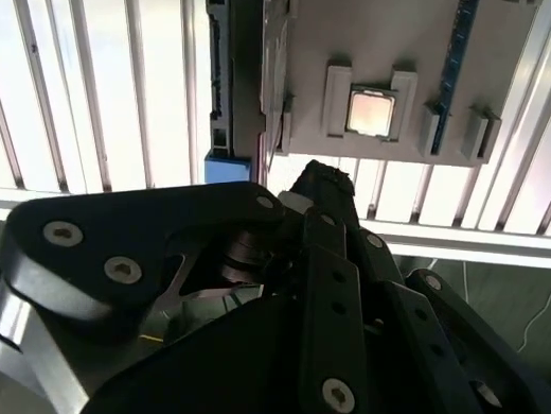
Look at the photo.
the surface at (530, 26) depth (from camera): 11 in
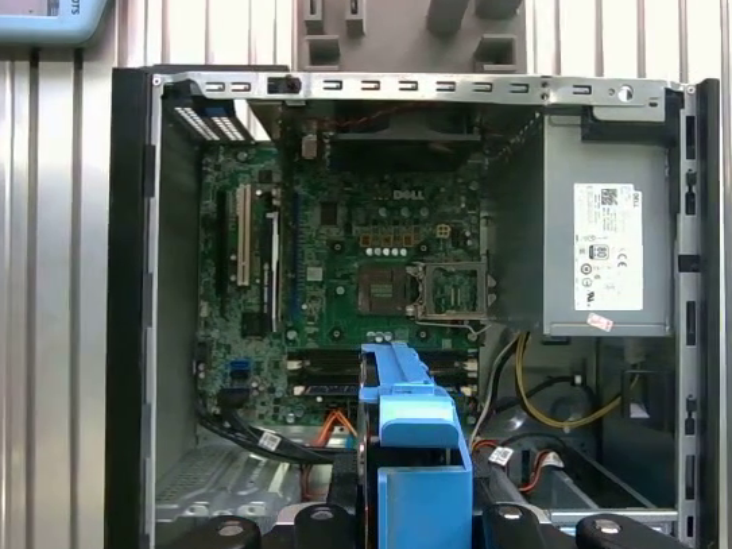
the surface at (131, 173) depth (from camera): 12 in
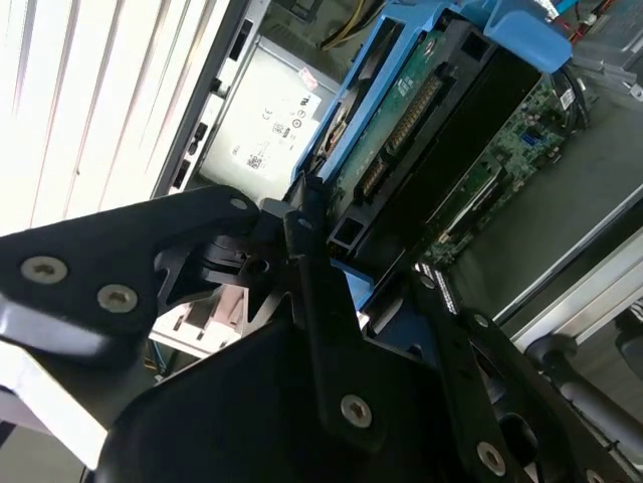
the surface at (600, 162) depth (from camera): 15 in
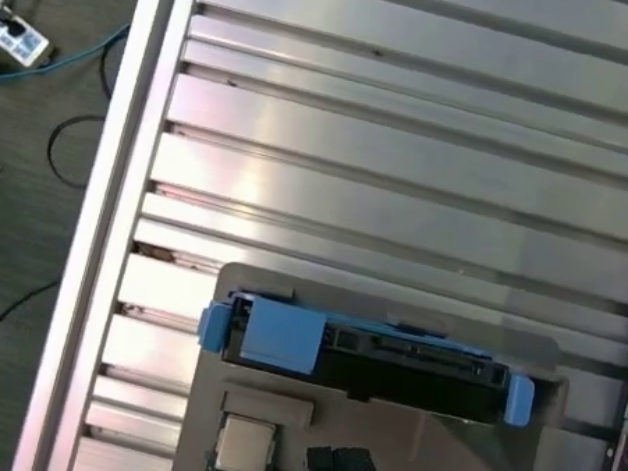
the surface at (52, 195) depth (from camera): 46 in
